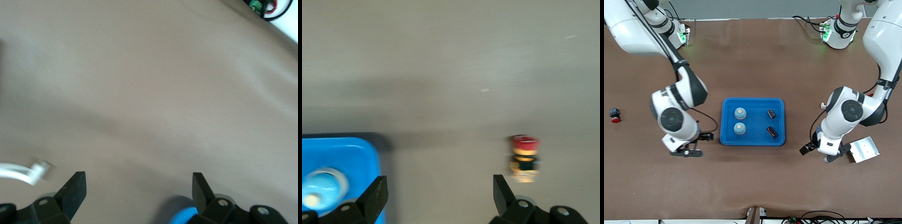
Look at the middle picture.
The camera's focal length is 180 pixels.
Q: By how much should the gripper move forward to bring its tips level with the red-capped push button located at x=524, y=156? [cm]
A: 13.6 centimeters.
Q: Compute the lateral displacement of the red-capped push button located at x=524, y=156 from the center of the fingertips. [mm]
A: Right: 135 millimeters.
